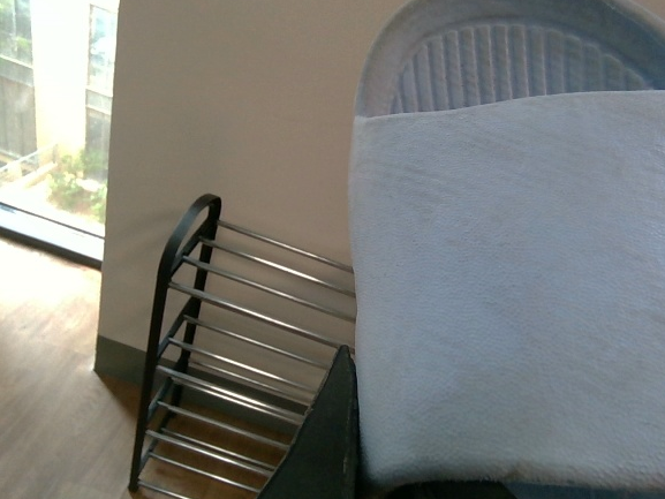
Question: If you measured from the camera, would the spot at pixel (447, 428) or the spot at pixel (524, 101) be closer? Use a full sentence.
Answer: When the spot at pixel (447, 428) and the spot at pixel (524, 101) are compared by distance to the camera, the closer is the spot at pixel (447, 428).

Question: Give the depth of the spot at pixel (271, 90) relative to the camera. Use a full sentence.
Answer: The distance between the camera and the spot at pixel (271, 90) comes out to 537 mm.

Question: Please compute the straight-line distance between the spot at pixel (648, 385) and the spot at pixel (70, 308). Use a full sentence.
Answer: Between the spot at pixel (648, 385) and the spot at pixel (70, 308), the distance is 1081 mm.

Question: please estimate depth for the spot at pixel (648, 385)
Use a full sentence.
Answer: As far as I can tell, the spot at pixel (648, 385) is 61 mm from the camera.

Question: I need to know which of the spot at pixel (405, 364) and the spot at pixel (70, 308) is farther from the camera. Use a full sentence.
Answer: In terms of distance to the camera, between the spot at pixel (405, 364) and the spot at pixel (70, 308) the larger belongs to the spot at pixel (70, 308).

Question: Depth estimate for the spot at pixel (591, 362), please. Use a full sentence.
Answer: The estimated depth of the spot at pixel (591, 362) from the camera is 63 mm.

